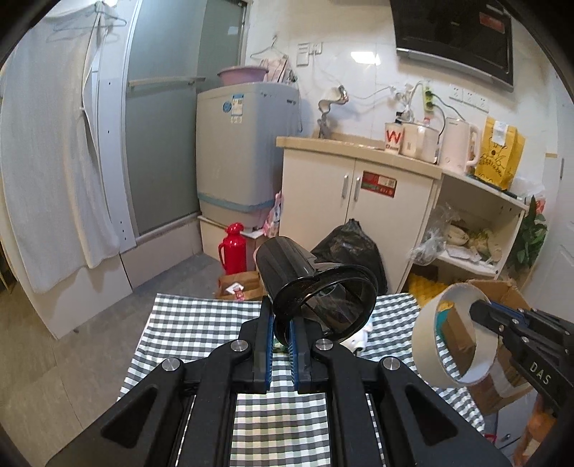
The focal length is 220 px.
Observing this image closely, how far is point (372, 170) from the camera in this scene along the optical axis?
0.803m

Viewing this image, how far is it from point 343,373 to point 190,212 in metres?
1.447

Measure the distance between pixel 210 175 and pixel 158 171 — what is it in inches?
12.05

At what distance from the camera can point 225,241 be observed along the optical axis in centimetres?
109.3

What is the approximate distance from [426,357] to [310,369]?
0.310ft

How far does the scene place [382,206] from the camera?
838 mm

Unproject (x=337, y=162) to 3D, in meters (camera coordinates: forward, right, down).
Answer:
(0.874, 0.251, -0.356)

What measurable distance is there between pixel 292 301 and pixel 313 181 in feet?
3.098

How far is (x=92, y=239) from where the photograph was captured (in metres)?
0.768

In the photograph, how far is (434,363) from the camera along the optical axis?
0.102m

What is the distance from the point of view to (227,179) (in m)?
1.114

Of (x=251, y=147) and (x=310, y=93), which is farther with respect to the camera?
(x=310, y=93)

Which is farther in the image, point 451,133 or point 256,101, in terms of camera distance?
point 256,101

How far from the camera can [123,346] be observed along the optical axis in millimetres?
790

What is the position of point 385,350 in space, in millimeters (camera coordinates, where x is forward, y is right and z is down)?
(334, 191, 186)

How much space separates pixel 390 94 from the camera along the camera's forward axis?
900 mm

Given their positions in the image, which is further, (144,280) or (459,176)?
(144,280)

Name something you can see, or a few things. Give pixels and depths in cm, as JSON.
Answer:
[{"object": "black plastic cup", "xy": [316, 287], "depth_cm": 9.6}]
